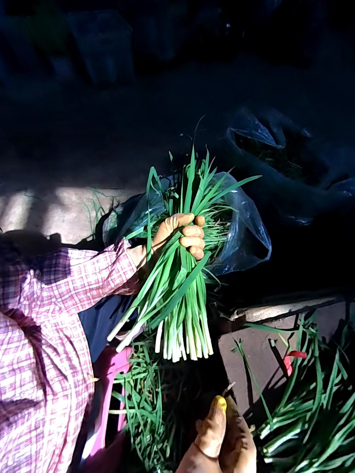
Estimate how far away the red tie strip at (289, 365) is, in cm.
37.9
